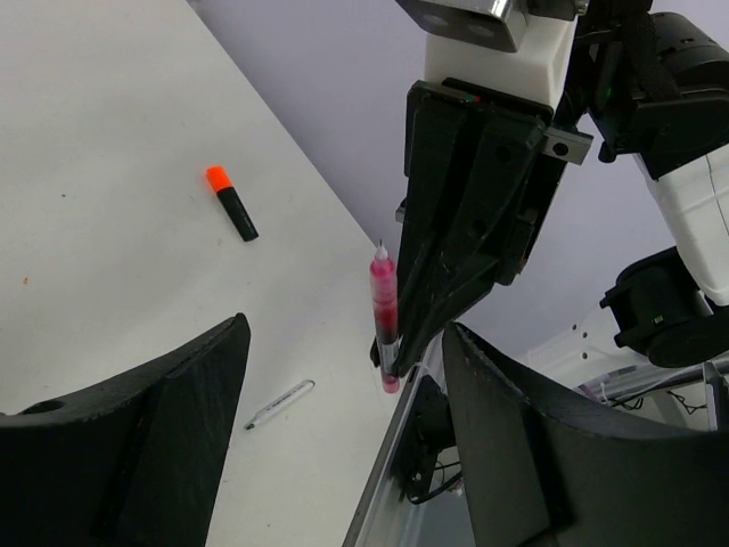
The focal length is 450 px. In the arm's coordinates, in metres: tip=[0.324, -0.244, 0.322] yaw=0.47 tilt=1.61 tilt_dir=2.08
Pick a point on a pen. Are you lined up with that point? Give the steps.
Pen: pixel (300, 390)
Where the gripper would land if lowered straight down: (48, 510)
Offset right in the image ≈ 0.204 m
Offset up in the image ≈ 0.174 m
Image right, in the arm's axes = (cos(yaw), sin(yaw)) = (cos(0.47), sin(0.47)) = (0.892, 0.453)
Image up, in the arm's axes = (-sin(yaw), cos(yaw)) = (-0.453, 0.892)
Move = offset right * image right + offset up * image up = 0.204 * (0.892, 0.453) + 0.174 * (-0.453, 0.892) = (0.103, 0.248) m
Target = tip + move = (0.324, -0.244) + (0.103, 0.248) = (0.427, 0.004) m
Length of the move = sqrt(0.103^2 + 0.248^2) = 0.269 m
Lined up (within 0.02 m)? 0.269 >= 0.02, so no
